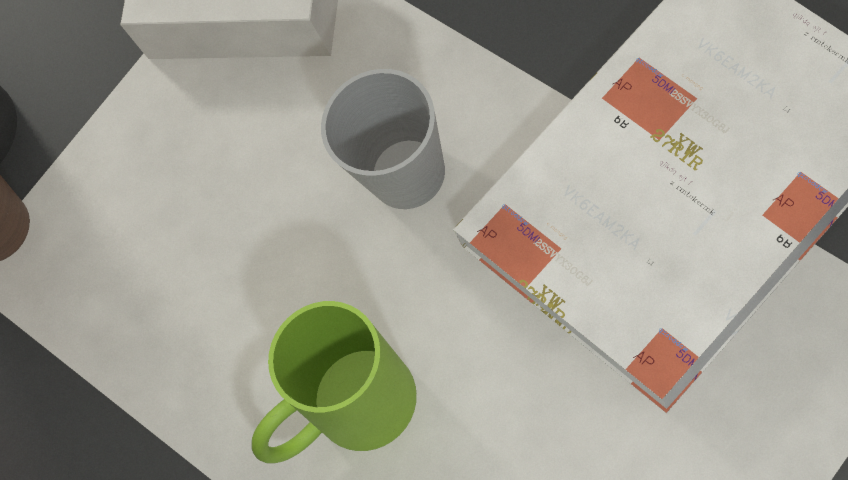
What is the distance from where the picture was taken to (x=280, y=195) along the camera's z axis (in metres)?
1.059

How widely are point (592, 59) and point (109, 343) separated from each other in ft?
1.206

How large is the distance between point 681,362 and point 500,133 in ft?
0.677

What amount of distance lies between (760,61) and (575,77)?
0.125 m

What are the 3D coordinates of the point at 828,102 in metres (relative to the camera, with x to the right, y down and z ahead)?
(0.244, -0.083, 0.963)

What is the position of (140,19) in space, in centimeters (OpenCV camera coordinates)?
(-19.0, -14.8, 107.0)

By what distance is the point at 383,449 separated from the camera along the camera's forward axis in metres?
0.980

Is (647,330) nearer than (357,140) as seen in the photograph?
Yes

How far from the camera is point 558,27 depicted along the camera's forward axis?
41.73 inches

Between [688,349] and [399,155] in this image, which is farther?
[399,155]

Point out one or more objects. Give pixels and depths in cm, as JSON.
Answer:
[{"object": "cup", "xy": [386, 136], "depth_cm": 103.9}]

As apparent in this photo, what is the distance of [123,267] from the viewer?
3.495 ft

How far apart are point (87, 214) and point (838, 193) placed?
0.495 m

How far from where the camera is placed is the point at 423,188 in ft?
3.305

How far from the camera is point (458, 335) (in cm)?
99.6

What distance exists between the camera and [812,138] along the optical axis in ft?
3.139

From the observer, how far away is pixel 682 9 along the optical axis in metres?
1.007
